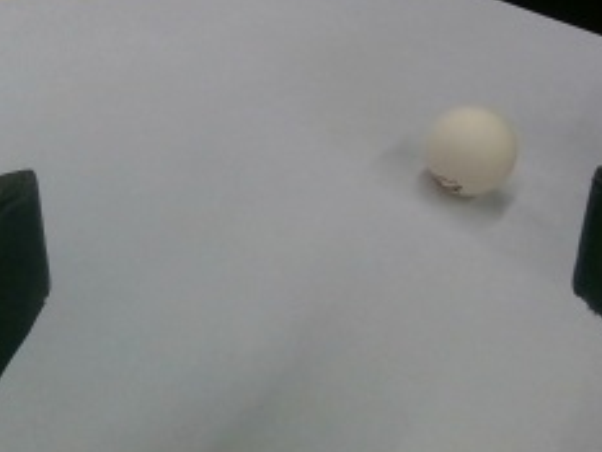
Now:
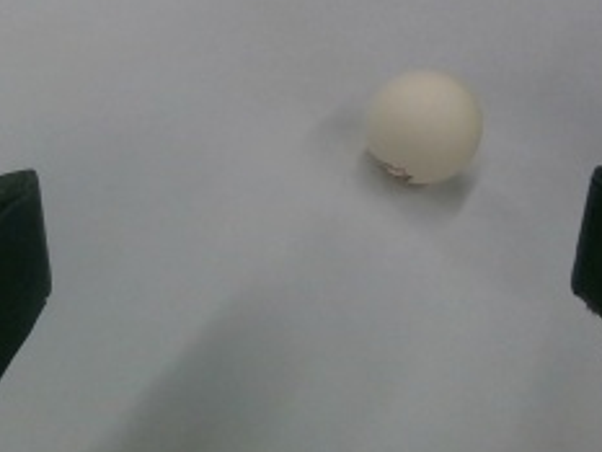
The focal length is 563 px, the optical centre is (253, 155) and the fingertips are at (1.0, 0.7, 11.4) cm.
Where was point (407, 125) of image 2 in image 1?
[457, 144]
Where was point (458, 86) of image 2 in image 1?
[497, 118]
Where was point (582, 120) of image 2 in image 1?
out of view
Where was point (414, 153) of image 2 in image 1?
[462, 168]
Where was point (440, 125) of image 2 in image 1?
[482, 147]
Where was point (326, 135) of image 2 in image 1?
[387, 159]
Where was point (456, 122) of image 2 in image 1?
[495, 145]
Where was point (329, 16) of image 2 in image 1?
[386, 73]
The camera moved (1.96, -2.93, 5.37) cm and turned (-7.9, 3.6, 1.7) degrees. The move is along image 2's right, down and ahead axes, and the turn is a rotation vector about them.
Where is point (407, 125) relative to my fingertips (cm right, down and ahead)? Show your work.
Match in image 1: (457, 144)
Lens distortion: small
Corrected for the turn = (457, 144) rotated by (7.9, -3.6, -1.7) degrees = (419, 61)
Shift in y = 61 - 125 = -64 px
Pixels from centre = 61 - 155 = -94 px
Depth = (focal length × move down - pixels from centre × move ahead) / shift = (563 × (-2.93) - (-94) × 5.37) / (-64) = (-1649.59 - (-504.78)) / (-64) = -1144.81 / (-64) = 17.9 cm
Right of the camera = (x - centre x) × depth / focal length = (407 - 253) × 17.9 / 563 = 4.9 cm
Down from the camera = (y - centre y) × depth / focal length = (125 - 155) × 17.9 / 563 = -1.0 cm
Offset = (right, down, depth) - fingertips = (4.9, -1.0, 17.9) - (1.0, 0.7, 11.4) = (3.9, -1.7, 6.5) cm
Is that point where the fingertips would close? no
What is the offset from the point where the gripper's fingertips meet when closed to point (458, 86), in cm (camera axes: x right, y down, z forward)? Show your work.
Match in image 1: (497, 118)
Lens distortion: small
Corrected for the turn = (497, 118) rotated by (7.9, -3.6, -1.7) degrees = (458, 34)
Shift in y = 34 - 86 = -52 px
Pixels from centre = 34 - 155 = -121 px
Depth = (focal length × move down - pixels from centre × move ahead) / shift = (563 × (-2.93) - (-121) × 5.37) / (-52) = (-1649.59 - (-649.77)) / (-52) = -999.82 / (-52) = 19.2 cm
Right of the camera = (x - centre x) × depth / focal length = (458 - 253) × 19.2 / 563 = 7.0 cm
Down from the camera = (y - centre y) × depth / focal length = (86 - 155) × 19.2 / 563 = -2.4 cm
Offset = (right, down, depth) - fingertips = (7.0, -2.4, 19.2) - (1.0, 0.7, 11.4) = (6.0, -3.1, 7.8) cm
Is that point where the fingertips would close? no
